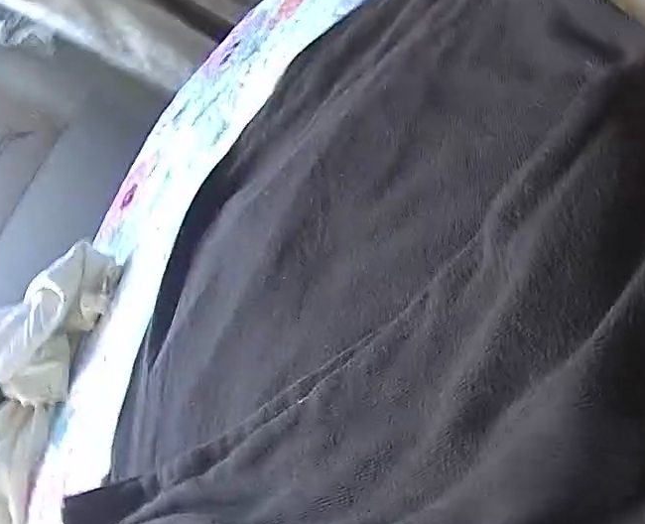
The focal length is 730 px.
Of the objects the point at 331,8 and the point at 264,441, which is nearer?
the point at 264,441

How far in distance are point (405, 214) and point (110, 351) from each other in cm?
43.1

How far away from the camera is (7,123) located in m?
1.583

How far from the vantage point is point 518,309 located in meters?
0.182

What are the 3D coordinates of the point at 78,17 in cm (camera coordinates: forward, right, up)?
(147.5, -53.8, 53.2)

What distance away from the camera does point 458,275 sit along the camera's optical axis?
231 mm

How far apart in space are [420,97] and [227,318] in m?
0.149

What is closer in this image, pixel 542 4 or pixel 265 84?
pixel 542 4

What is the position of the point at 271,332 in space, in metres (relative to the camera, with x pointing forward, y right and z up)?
(0.348, -0.024, -0.033)

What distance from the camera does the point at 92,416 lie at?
1.989 feet

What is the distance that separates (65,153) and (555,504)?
165.9 cm

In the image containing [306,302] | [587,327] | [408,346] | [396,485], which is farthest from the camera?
[306,302]

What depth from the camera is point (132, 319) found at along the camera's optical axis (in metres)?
0.653

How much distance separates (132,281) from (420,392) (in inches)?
21.88

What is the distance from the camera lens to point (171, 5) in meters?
1.588

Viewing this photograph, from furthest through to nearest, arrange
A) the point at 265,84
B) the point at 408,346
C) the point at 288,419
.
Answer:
the point at 265,84
the point at 288,419
the point at 408,346

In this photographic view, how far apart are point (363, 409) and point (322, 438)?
2.2 cm

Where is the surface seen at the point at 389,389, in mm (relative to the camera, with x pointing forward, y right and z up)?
(241, 22, -42)

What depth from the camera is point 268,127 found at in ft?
1.724

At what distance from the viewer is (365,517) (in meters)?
0.211

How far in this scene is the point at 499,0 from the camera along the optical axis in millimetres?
338

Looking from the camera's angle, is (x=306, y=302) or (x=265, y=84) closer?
(x=306, y=302)

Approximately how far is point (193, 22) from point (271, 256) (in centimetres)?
134.9
